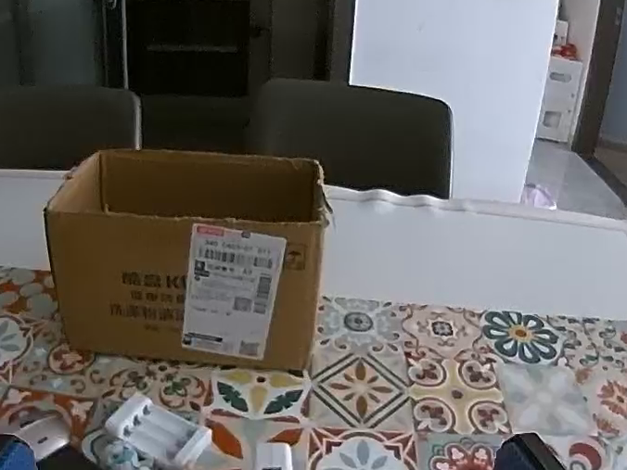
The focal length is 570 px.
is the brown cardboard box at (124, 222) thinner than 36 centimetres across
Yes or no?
Yes

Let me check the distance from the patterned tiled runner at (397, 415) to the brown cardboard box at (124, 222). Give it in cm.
Somewhere around 28.3 centimetres.

